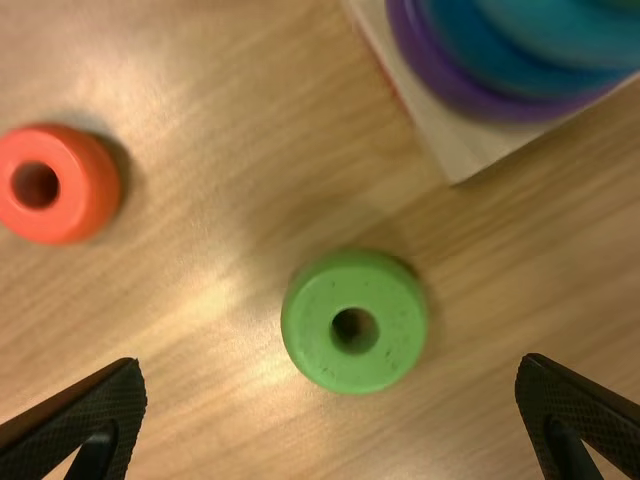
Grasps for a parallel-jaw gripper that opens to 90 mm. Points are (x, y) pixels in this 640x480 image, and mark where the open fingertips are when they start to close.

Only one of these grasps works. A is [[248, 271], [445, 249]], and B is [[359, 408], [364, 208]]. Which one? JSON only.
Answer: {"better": "B", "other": "slips"}

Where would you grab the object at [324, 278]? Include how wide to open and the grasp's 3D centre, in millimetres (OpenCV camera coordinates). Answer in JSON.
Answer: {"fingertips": [[256, 322], [448, 303]], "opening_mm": 74, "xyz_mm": [11, 29, 150]}

